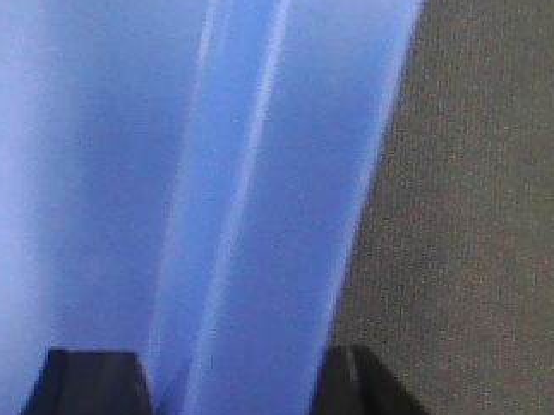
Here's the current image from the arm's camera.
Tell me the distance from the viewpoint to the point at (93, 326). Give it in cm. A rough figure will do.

14

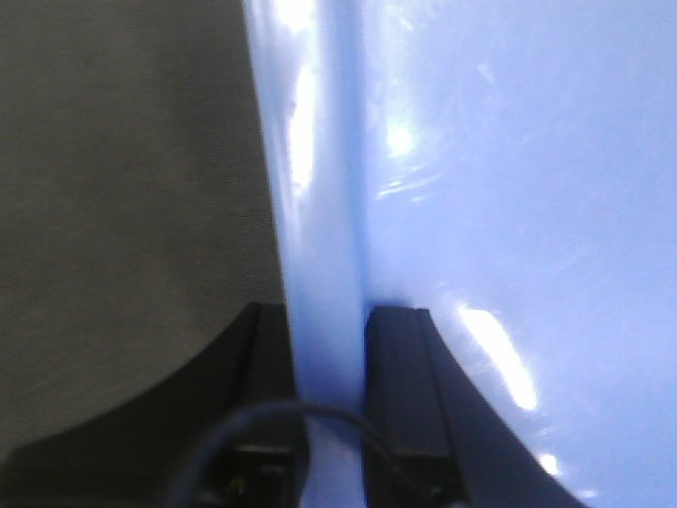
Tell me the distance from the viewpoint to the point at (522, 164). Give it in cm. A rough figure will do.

13

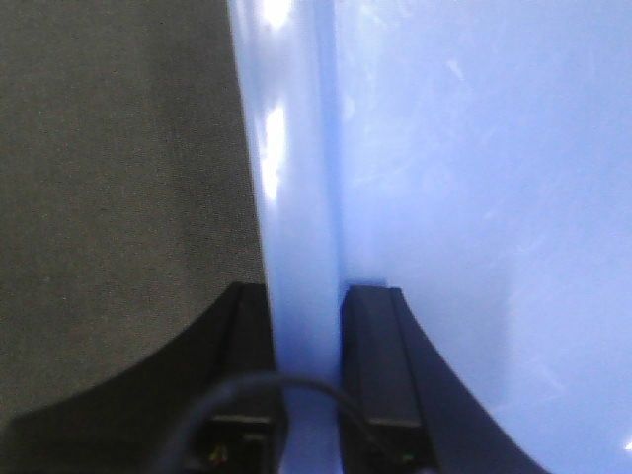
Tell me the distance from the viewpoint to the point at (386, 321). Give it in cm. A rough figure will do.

10

